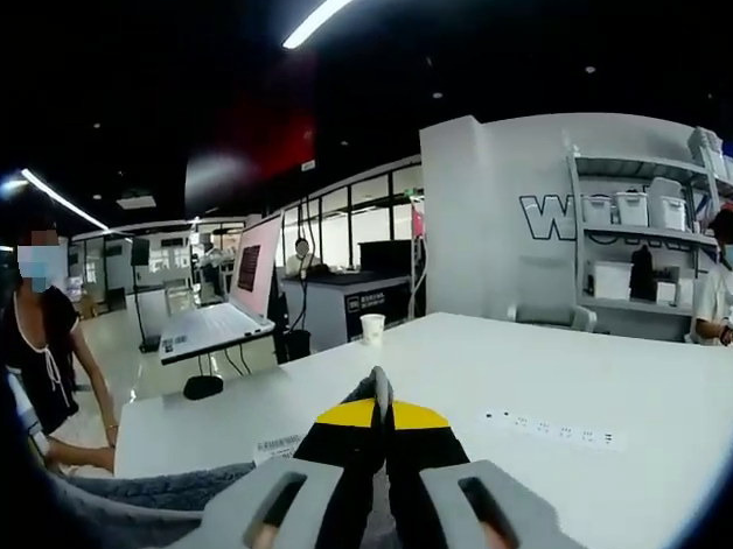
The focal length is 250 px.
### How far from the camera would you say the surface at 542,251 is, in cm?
198.4 cm

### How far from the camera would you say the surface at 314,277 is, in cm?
272.0 cm

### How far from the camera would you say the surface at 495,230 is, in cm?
219.6 cm

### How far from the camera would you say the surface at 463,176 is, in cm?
228.5 cm

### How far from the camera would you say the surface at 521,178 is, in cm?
203.6 cm

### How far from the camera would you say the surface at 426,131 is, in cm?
250.5 cm

